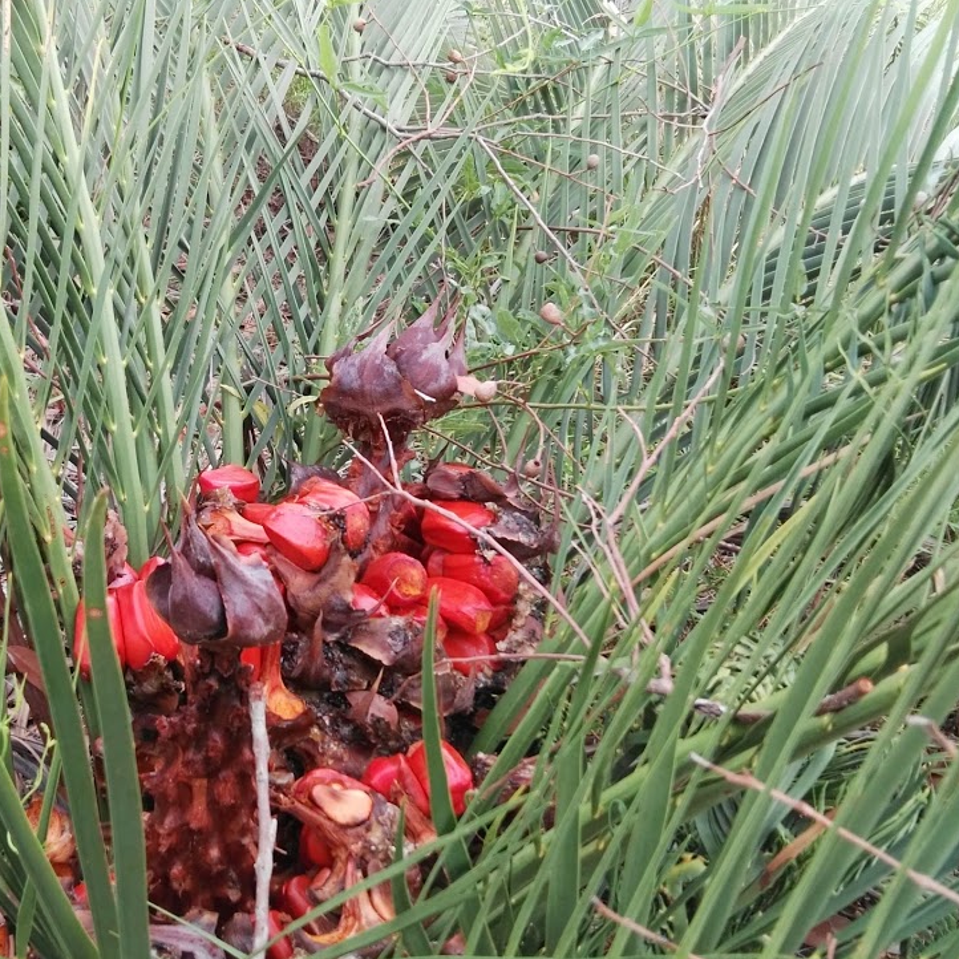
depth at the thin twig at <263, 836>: 0.700 m
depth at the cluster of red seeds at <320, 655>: 0.801 m
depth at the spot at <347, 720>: 0.832 m
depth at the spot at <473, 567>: 0.849 m
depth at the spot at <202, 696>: 0.782 m
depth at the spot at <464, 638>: 0.849 m
